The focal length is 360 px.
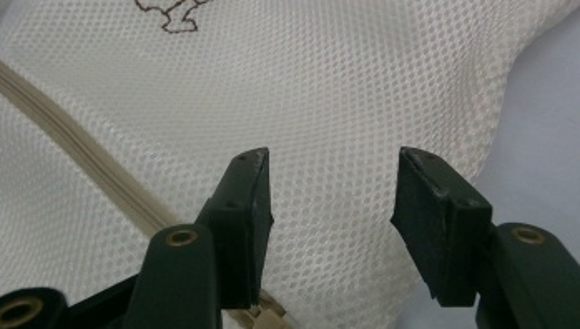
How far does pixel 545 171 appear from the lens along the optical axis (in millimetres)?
139

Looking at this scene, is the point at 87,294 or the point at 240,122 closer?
the point at 87,294

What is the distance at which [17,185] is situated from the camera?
176 millimetres

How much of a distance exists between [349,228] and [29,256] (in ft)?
0.468

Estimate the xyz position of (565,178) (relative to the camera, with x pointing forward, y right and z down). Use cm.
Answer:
(13.6, 11.0, 0.6)

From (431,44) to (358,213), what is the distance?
8.8 centimetres

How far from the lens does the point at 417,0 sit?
0.172 metres

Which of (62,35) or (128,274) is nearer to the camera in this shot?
(128,274)

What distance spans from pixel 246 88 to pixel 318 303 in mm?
114

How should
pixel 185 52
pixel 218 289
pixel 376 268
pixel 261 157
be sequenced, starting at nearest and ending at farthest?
pixel 218 289, pixel 261 157, pixel 376 268, pixel 185 52

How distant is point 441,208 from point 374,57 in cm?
11.9

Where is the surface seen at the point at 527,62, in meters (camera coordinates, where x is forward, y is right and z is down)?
(0.164, 0.113, -0.049)

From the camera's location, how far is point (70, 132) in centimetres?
16.6

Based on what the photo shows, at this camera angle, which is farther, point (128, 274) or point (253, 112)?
point (253, 112)

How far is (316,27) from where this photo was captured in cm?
19.5

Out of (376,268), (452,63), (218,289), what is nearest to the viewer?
(218,289)

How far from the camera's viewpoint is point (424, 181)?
0.082 m

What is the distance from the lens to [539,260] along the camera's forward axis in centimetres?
6.0

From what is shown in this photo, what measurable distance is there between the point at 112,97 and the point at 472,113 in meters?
0.165

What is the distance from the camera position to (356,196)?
0.476 ft

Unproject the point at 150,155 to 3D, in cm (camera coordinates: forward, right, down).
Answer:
(15.6, -5.9, -0.4)

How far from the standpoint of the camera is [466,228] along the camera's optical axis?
0.070 meters

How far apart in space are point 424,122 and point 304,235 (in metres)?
0.071
